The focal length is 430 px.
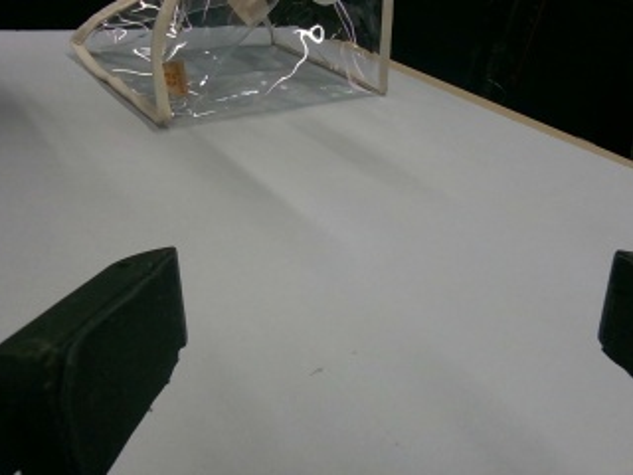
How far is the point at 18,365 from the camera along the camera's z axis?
0.054 m

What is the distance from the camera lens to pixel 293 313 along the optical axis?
202 millimetres

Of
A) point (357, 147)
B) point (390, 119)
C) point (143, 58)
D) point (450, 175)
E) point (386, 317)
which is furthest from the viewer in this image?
point (143, 58)

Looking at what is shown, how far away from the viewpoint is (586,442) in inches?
6.19

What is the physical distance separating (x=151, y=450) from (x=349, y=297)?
10.5 centimetres

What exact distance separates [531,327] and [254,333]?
0.441 feet

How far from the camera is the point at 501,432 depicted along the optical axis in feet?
0.521

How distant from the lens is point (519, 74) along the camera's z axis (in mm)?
1440

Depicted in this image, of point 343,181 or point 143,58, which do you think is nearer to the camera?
point 343,181

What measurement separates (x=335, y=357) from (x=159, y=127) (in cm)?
25.2

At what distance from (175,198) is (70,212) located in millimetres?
55

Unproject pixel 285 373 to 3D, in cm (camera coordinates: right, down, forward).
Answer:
(-1.2, 5.4, 17.5)

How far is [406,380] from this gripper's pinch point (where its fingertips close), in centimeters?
8.5

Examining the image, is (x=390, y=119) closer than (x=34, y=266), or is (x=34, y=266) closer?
(x=34, y=266)

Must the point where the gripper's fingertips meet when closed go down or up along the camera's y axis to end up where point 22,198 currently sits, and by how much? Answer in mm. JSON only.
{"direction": "up", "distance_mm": 28}

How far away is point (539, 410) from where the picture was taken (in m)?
0.167

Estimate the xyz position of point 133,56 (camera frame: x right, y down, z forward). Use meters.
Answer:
(-0.186, -0.186, 0.457)

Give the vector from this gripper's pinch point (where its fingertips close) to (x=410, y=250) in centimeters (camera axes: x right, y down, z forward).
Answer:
(3.6, 0.1, 13.8)

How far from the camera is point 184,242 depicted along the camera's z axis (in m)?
0.237

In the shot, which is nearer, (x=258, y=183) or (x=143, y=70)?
(x=258, y=183)

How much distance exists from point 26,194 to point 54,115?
0.388ft

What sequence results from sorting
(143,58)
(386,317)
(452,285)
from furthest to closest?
(143,58) → (452,285) → (386,317)

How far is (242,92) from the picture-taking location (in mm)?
429

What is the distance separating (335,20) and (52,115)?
0.908 ft

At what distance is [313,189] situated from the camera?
0.969 feet

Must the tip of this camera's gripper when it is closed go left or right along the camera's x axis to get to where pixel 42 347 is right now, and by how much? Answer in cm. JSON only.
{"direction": "left", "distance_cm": 5.2}

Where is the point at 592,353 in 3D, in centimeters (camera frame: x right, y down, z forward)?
(13.2, 5.6, 19.4)
